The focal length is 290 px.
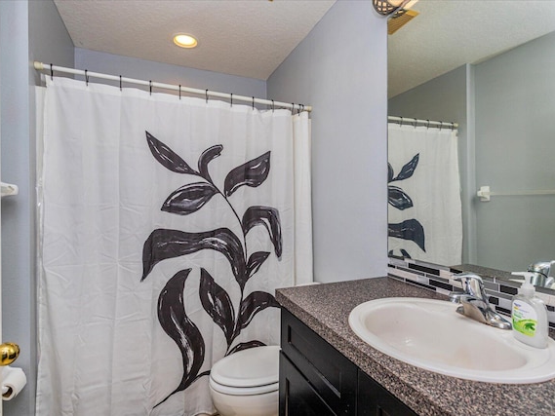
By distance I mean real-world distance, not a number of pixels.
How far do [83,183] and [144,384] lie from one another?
3.69ft

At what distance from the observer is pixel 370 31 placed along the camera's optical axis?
1.44 metres

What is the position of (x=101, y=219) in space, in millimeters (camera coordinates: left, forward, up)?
(913, 1511, -61)

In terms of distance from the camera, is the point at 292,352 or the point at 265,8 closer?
the point at 292,352

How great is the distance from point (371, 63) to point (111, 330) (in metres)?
1.91

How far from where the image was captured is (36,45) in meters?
1.40

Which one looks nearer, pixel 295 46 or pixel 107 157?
pixel 107 157

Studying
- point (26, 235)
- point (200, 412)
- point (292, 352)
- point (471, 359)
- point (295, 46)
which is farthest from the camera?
point (295, 46)

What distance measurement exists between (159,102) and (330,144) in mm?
1007

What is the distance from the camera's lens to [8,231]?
4.18 feet

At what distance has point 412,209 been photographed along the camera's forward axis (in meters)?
1.28

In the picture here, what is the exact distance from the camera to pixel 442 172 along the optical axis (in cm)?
117

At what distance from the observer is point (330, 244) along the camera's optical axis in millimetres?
1770

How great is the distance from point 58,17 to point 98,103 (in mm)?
766

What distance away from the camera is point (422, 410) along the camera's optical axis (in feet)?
1.72

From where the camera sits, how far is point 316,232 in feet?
6.28

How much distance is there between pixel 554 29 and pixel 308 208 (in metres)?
1.32

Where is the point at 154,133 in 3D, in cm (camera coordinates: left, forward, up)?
(68, 161, 41)

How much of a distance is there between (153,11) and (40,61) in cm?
71

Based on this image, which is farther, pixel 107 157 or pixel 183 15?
pixel 183 15

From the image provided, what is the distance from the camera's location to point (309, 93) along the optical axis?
1.97 m

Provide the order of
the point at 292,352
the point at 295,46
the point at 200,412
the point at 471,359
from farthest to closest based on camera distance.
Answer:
the point at 295,46, the point at 200,412, the point at 292,352, the point at 471,359

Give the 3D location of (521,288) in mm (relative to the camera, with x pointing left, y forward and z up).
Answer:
(-638, 766, -212)
